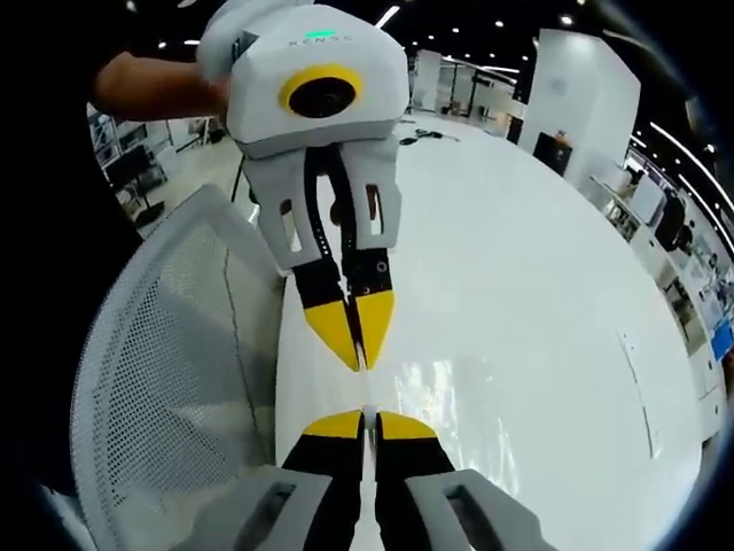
How far would I have to move to get from the point at [212, 310] to the point at [523, 378] in a straight line (inches)?
14.3 inches or so.
How far would I have to move to get from the point at [522, 411] to the point at [428, 301] in a straight line (inches)?
7.2 inches or so.
How far would I have to move to get from the point at [548, 409] to the point at [198, 163] in a straight line (inches)?
182.1 inches or so.
